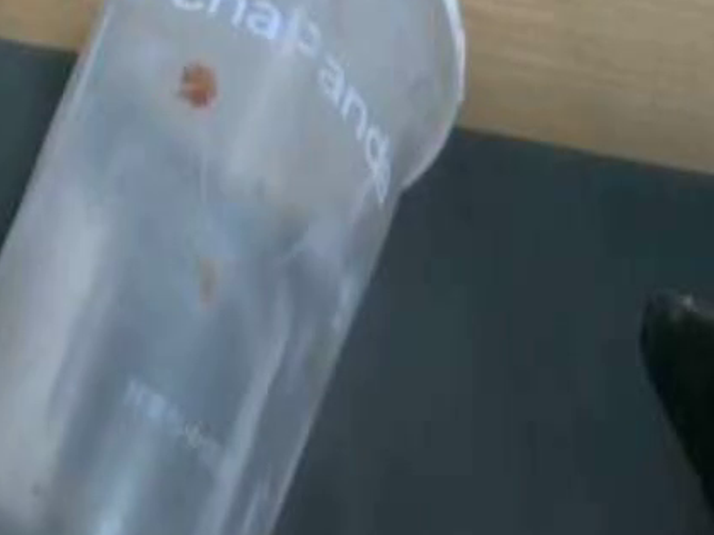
Camera distance of pixel column 392, row 341 in inches?
Answer:
8.8
Give the depth of pixel column 512, row 392 relative to the camera. Give it in inches.
Answer:
8.8
What's the depth to pixel column 590, row 256 in inches?
Answer:
10.0
